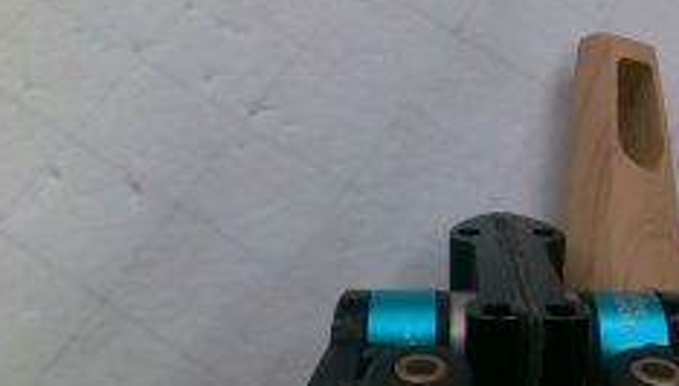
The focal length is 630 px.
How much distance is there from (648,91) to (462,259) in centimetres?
4.3

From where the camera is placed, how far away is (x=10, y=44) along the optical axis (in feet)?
0.432

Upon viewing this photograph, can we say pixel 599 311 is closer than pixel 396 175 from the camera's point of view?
Yes

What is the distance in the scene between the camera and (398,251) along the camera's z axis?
0.113m

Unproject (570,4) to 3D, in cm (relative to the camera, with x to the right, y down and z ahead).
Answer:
(4.9, -4.0, 13.0)

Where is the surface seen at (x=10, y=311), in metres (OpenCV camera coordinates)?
(-0.054, 0.020, 0.114)

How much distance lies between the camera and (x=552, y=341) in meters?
0.069

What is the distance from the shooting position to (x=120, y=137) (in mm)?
124

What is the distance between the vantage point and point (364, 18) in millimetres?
131

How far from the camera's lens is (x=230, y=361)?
0.355 feet

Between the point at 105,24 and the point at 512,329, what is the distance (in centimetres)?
10.1

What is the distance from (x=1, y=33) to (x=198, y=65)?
1.47 inches

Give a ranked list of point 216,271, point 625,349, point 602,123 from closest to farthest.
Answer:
point 625,349
point 602,123
point 216,271

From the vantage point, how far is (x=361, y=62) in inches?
5.01

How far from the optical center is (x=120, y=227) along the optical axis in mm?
118

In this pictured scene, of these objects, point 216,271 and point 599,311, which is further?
point 216,271
